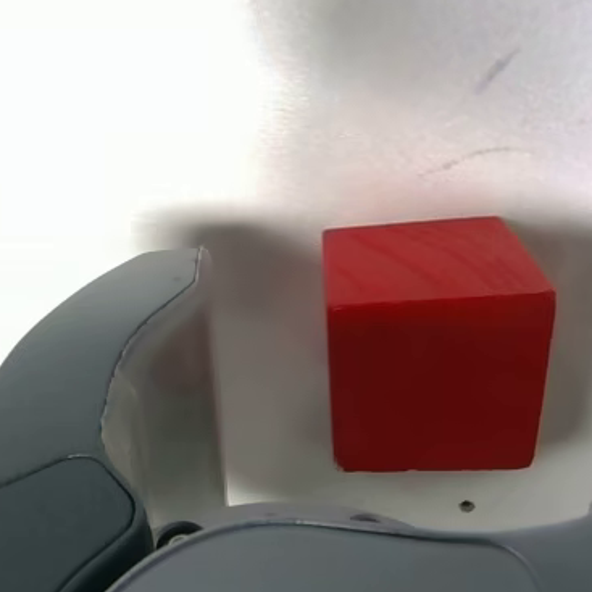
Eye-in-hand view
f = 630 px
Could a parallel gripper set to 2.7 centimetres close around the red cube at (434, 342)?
no

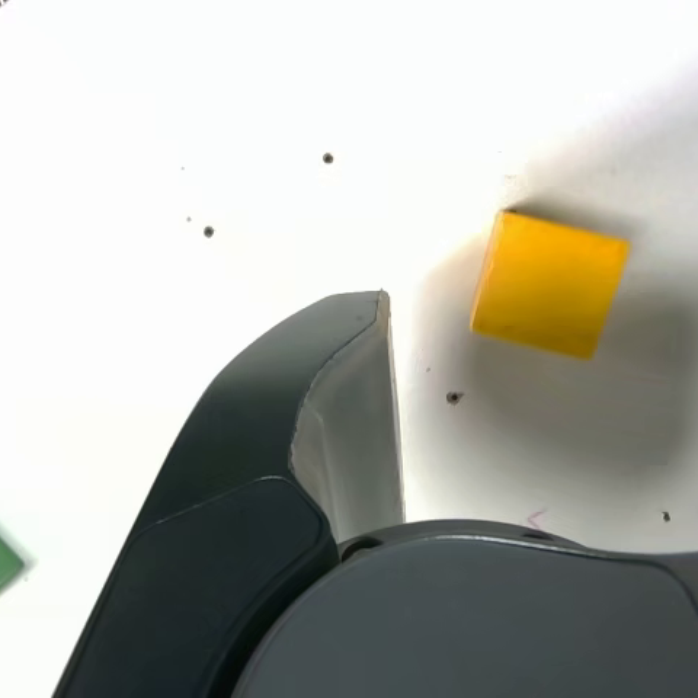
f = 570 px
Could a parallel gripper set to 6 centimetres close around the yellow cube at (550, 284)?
yes

